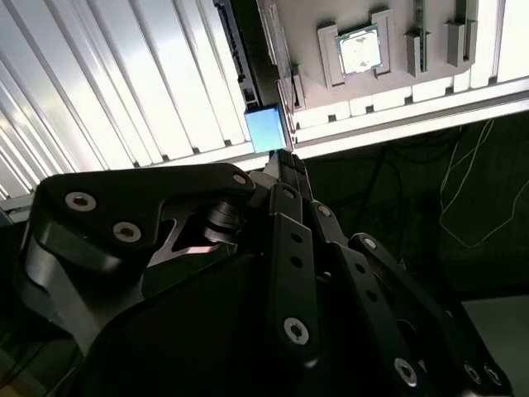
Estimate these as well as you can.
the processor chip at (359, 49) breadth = 4 cm
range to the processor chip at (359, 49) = 30 cm
